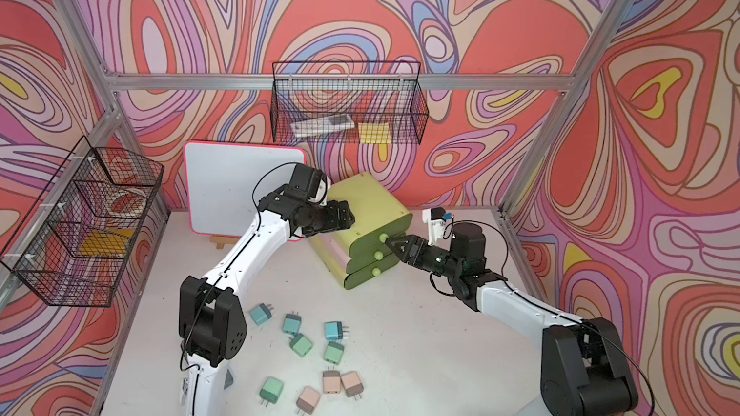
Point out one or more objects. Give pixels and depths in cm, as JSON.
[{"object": "grey remote in back basket", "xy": [341, 120], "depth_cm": 89.7}, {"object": "yellow item in left basket", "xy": [96, 244], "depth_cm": 73.2}, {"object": "yellow sponge in back basket", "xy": [369, 129], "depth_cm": 92.0}]
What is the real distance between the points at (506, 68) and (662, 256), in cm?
55.5
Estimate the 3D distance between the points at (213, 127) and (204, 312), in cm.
64.3
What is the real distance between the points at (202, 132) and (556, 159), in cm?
101.6
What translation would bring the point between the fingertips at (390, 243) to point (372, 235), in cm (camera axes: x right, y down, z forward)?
-4.6, -1.9, -1.0
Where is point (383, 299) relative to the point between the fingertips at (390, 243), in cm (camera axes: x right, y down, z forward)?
0.8, 16.0, 13.8
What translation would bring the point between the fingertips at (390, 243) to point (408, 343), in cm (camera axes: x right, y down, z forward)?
5.5, 25.8, 4.2
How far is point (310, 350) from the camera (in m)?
0.905
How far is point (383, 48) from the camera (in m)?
0.877
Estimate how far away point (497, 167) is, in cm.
114.4
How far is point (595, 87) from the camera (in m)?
0.861
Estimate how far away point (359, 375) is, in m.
0.864
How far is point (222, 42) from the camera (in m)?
0.860
